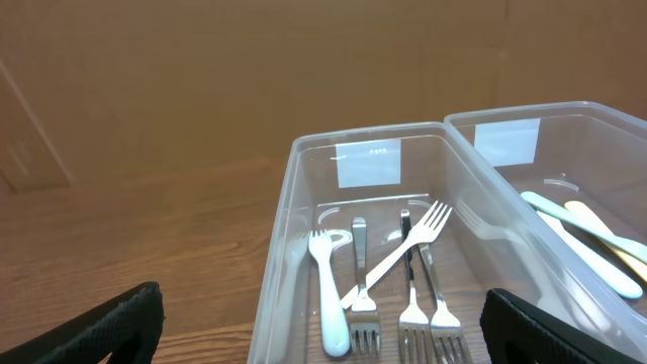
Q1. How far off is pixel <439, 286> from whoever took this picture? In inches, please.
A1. About 12.1 in.

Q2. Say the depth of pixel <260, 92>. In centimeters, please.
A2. Estimated at 56.0 cm.

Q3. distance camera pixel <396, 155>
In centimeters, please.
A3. The camera is 41.4 cm from pixel <396, 155>.

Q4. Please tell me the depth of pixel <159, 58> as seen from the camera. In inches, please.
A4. Depth: 20.5 in.

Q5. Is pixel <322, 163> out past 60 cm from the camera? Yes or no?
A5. no

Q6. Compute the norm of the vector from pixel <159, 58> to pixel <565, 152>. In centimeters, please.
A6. ~60.8 cm

